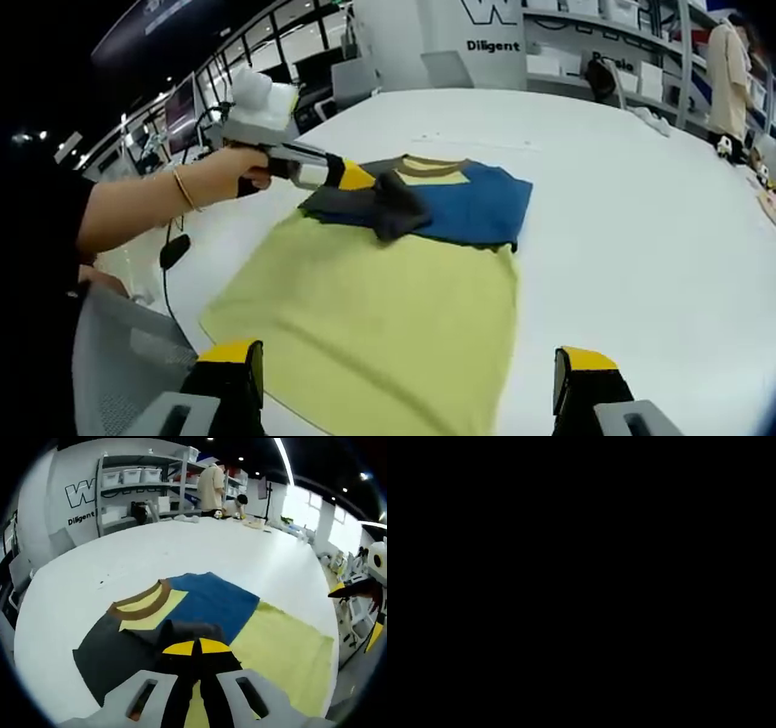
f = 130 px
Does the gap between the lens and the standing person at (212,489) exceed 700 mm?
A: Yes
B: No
A: Yes
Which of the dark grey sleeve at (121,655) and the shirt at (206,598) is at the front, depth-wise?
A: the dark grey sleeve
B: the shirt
A: the dark grey sleeve
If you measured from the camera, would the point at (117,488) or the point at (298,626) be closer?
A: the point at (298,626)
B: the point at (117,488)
A: the point at (298,626)
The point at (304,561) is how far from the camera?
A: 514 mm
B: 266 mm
A: 514 mm
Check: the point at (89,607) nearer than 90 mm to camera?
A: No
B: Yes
A: No
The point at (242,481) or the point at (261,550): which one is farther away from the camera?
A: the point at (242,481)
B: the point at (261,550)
A: the point at (242,481)
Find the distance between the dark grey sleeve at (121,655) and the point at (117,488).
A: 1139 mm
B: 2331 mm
B: 2331 mm
